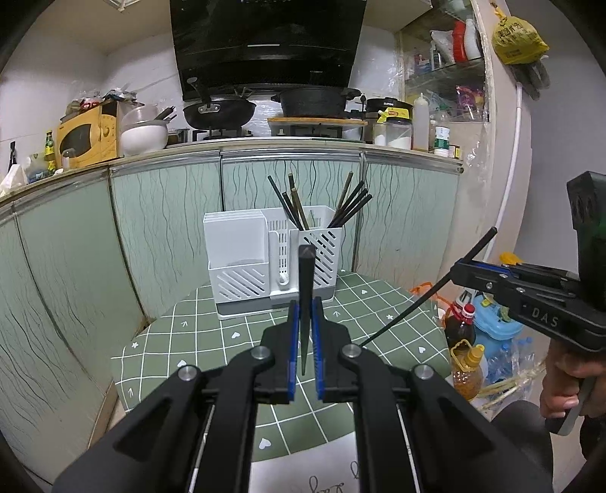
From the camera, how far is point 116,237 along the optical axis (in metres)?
0.688

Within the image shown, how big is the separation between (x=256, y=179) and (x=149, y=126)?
0.437 m

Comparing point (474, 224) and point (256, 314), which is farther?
point (474, 224)

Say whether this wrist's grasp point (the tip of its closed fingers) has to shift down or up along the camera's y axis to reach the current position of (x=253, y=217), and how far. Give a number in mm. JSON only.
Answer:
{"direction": "up", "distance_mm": 92}

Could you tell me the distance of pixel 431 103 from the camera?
2.915 ft

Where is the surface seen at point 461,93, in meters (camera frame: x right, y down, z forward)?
(0.700, -0.696, 0.666)

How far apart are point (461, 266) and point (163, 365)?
16.21 inches

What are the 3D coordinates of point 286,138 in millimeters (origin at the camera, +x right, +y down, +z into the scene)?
(-52, -371, 703)

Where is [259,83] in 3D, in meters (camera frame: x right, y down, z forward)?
(-0.225, -0.878, 0.975)

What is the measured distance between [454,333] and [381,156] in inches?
25.16

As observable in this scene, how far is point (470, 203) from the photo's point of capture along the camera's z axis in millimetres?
717

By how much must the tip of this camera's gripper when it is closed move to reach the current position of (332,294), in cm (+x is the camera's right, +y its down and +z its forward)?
(6.2, 5.4, 34.3)

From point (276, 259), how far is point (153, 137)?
63.9 centimetres

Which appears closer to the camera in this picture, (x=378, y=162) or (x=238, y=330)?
(x=238, y=330)

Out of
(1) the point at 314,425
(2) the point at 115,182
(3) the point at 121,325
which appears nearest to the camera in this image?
(1) the point at 314,425

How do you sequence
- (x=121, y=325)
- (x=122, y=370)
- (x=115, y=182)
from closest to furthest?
(x=122, y=370), (x=115, y=182), (x=121, y=325)

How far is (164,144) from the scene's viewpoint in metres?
0.668

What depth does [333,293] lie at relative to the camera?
474 millimetres

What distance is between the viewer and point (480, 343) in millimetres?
637

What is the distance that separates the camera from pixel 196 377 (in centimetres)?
6.4

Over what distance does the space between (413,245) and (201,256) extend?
801mm

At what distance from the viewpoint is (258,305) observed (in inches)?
16.78

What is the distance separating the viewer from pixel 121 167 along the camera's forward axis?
23.48 inches

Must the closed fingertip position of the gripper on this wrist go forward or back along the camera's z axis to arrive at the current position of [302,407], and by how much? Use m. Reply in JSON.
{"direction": "forward", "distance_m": 0.129}

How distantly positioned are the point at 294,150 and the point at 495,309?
97.3 cm

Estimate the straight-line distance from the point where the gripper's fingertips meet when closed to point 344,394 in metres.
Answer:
0.068

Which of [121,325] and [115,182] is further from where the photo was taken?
[121,325]
